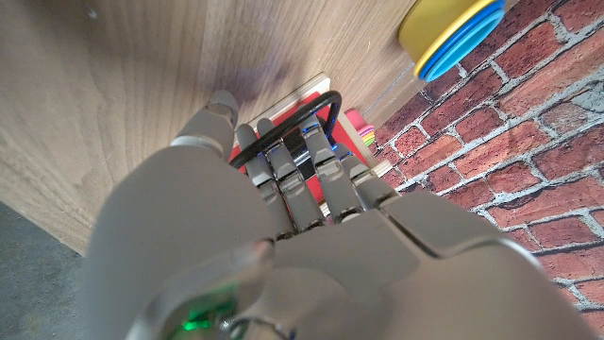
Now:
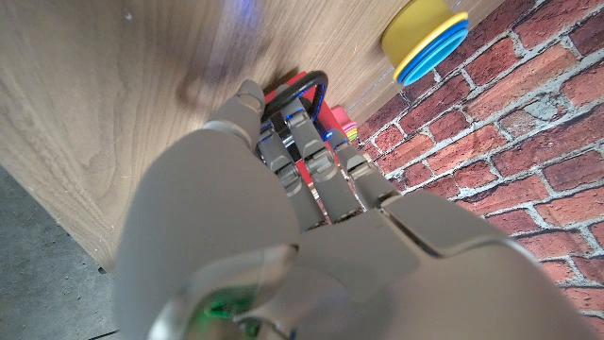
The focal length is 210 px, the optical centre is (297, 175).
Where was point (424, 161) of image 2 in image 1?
[451, 163]
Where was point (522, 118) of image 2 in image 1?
[569, 111]
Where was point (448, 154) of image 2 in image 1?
[479, 155]
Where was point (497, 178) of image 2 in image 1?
[541, 180]
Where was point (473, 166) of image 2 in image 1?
[510, 168]
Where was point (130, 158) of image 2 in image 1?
hidden
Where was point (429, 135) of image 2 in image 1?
[456, 136]
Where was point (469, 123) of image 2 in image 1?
[503, 120]
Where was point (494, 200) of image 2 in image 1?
[539, 206]
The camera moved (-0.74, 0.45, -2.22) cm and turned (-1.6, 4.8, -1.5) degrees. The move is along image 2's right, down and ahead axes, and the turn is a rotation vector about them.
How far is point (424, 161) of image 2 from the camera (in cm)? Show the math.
Same point in image 1: (451, 163)
Lens distortion: small
Corrected for the turn = (451, 163) rotated by (1.6, -4.8, 1.5) degrees = (426, 162)
Parallax in x = 426 - 424 = 2 px, too small to triangulate
Depth by eye: about 65.2 cm
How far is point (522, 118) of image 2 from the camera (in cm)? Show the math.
Same point in image 1: (569, 111)
Lens distortion: small
Corrected for the turn = (569, 111) rotated by (1.6, -4.8, 1.5) degrees = (530, 117)
Parallax in x = 530 - 522 = 8 px, too small to triangulate
Depth by eye: about 48.0 cm
